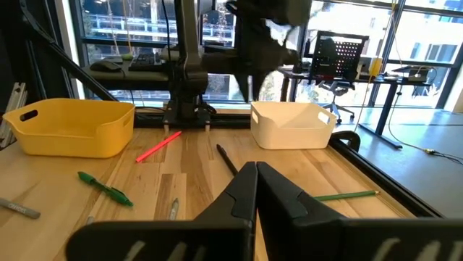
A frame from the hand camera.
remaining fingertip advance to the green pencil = 24.3 cm.
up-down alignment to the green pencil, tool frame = Down: 19.2 cm.
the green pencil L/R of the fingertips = Right.
